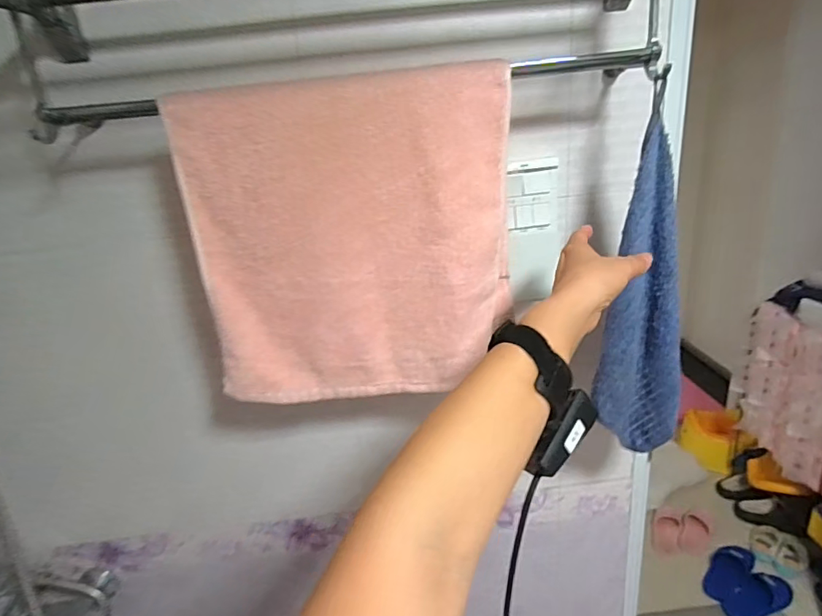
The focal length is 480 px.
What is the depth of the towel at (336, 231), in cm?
50.9
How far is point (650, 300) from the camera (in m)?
0.503
